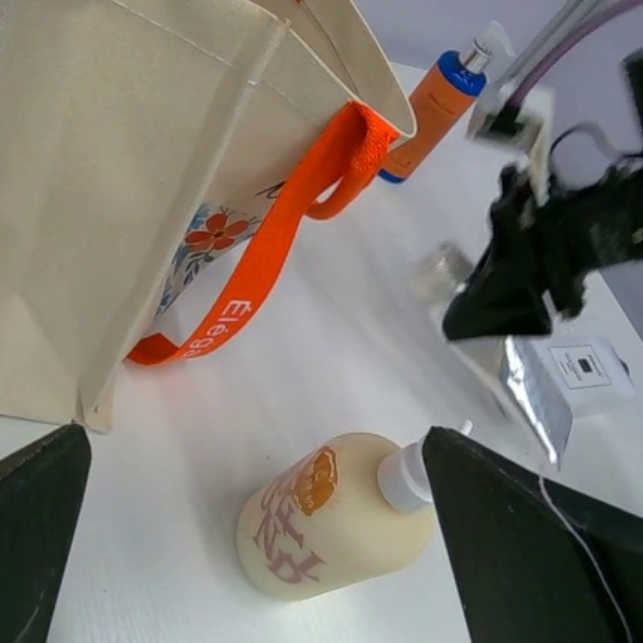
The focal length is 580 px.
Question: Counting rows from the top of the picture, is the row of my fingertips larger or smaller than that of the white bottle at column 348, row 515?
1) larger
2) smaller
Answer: 2

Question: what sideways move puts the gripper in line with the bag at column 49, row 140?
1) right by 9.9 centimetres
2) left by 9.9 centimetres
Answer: 2

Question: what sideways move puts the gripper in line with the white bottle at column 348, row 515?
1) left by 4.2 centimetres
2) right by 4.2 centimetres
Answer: 2

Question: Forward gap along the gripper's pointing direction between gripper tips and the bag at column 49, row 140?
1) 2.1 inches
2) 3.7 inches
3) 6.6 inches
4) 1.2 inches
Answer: 3

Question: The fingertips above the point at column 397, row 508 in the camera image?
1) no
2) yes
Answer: 2

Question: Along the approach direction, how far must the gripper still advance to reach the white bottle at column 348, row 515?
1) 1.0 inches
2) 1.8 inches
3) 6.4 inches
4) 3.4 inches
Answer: 2

